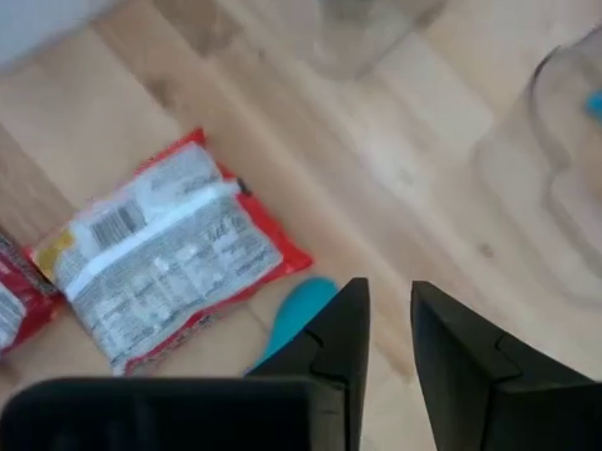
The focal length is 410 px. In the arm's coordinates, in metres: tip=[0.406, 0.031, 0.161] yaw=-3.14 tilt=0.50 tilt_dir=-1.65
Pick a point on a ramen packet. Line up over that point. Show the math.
Ramen packet: at (168, 252)
Going straight down, the gripper lands at: (358, 289)
Gap right in the image ≈ -0.110 m
Gap up in the image ≈ 0.021 m
Image right, in the arm's axes = (cos(yaw), sin(yaw)) = (cos(-3.14), sin(-3.14)) = (-1.000, -0.002)
Image up, in the arm's axes = (-sin(yaw), cos(yaw)) = (0.002, -1.000)
Move = gap right × image right + gap up × image up = -0.110 × (-1.000, -0.002) + 0.021 × (0.002, -1.000) = (0.110, -0.021) m
New position = tip + move = (0.406, 0.031) + (0.110, -0.021) = (0.516, 0.010) m
Length of the move = √(0.110² + (-0.021)²) = 0.112 m
Already lined up (within 0.02 m)? 0.112 ≥ 0.02, so no
